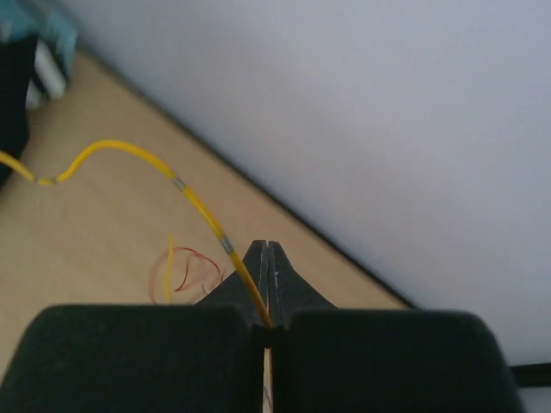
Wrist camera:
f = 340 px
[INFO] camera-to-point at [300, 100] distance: 50cm
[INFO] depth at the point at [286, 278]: 10cm
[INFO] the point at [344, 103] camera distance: 47cm
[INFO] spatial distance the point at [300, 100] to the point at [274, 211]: 20cm
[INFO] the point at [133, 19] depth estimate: 55cm
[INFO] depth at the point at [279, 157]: 59cm
